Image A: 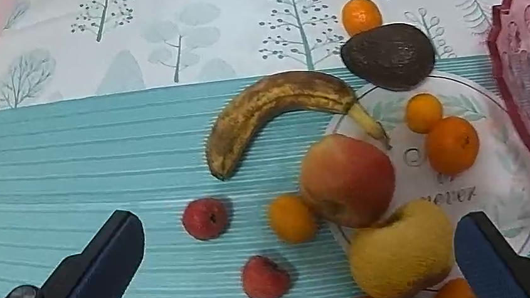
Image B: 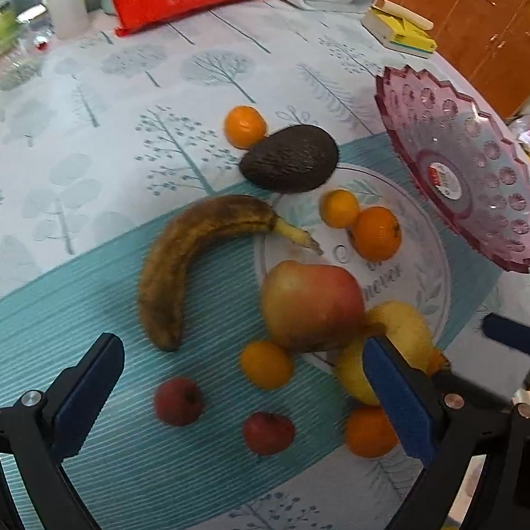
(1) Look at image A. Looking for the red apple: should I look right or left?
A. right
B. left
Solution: A
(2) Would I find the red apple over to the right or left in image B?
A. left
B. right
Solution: A
